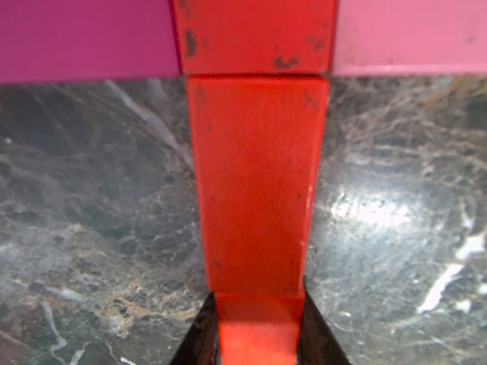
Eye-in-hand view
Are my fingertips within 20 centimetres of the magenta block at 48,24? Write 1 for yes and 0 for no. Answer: 1
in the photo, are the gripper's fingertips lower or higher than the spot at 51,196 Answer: lower
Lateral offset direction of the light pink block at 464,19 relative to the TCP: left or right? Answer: right
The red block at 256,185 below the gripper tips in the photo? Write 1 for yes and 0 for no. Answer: 0
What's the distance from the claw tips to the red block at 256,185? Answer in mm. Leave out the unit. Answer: 61
